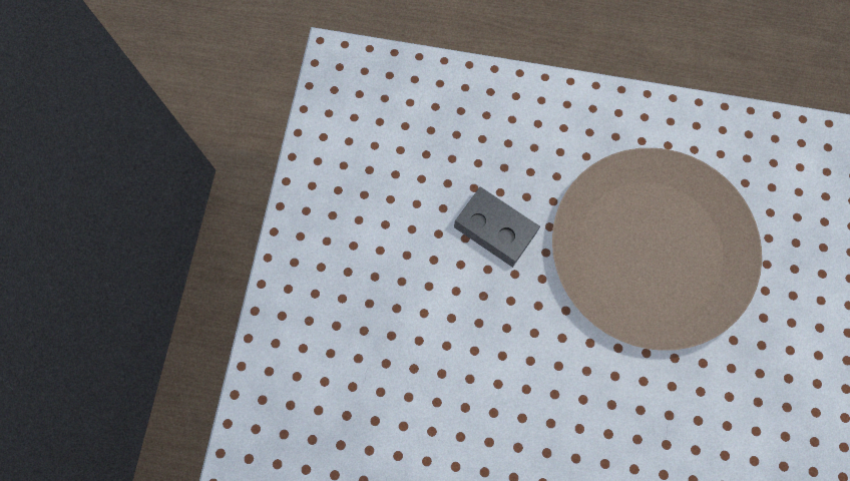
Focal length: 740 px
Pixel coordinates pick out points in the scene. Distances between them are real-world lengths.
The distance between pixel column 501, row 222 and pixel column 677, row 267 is 18.0 centimetres.
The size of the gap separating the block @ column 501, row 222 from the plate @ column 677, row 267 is 1.2 centimetres.
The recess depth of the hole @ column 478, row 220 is 0.5 centimetres.
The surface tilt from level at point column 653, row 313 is 0°.
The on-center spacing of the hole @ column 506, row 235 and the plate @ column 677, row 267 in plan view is 14.5 centimetres.
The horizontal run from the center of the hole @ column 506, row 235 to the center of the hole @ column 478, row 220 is 3.1 centimetres.
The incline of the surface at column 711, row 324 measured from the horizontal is 37°.
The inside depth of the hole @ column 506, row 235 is 0.8 centimetres.
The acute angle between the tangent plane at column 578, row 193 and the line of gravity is 53°.
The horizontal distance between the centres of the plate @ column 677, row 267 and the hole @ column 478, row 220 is 17.4 centimetres.
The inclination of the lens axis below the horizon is 75°.
